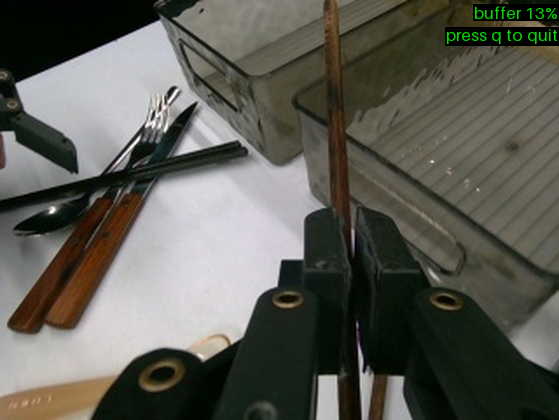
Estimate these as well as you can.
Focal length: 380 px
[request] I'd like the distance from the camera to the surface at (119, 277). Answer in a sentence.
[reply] It's roughly 25.0 cm from the lens.
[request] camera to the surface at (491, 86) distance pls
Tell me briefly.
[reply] Somewhere near 29.7 cm.
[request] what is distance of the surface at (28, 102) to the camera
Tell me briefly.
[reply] Somewhere near 39.7 cm.
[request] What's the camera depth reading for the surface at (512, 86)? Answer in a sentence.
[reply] Its depth is about 29.2 cm.
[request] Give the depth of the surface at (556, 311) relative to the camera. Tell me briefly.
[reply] Looks like 18.5 cm.
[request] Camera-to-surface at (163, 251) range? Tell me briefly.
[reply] 25.6 cm or so.
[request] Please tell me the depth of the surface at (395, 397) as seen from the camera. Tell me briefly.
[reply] Around 17.7 cm.
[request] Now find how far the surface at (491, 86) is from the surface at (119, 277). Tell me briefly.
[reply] roughly 31.4 cm
